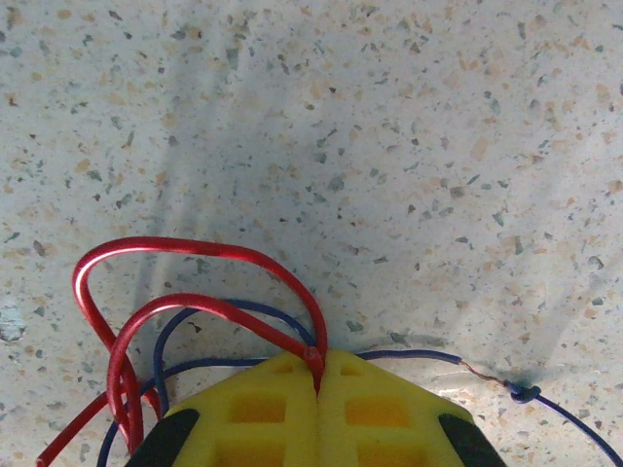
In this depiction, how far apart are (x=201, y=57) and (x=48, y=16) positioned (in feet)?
0.106

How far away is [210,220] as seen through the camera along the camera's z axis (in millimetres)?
87

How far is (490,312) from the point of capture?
0.096 metres

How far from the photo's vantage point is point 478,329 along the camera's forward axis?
9.6 centimetres

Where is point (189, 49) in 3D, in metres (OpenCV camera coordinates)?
(-0.026, -0.040, 0.081)

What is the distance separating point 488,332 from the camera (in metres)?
0.097

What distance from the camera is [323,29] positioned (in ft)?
0.272

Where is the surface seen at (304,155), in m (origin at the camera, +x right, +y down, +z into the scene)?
(-0.002, -0.018, 0.087)

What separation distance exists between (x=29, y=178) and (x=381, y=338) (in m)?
0.089

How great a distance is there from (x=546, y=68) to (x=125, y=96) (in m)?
0.096

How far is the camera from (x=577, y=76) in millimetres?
88

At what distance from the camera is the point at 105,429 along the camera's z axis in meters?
0.093

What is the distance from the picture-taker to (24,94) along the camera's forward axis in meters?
0.080

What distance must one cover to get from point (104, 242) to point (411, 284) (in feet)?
0.240
